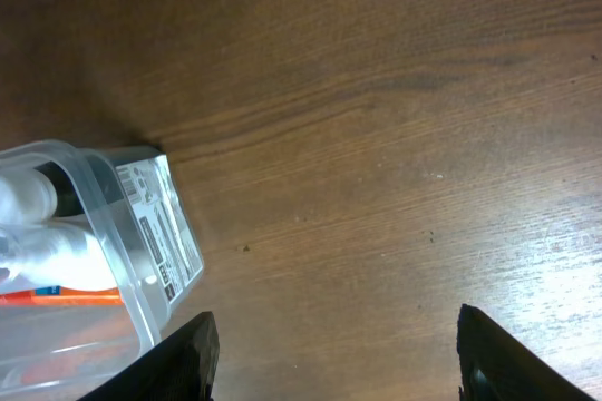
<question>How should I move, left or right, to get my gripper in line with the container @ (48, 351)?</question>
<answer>I'd say left.</answer>
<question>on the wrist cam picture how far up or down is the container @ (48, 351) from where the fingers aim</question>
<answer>A correction of 19.5 centimetres down.</answer>
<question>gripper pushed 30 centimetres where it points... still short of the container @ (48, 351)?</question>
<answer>no</answer>
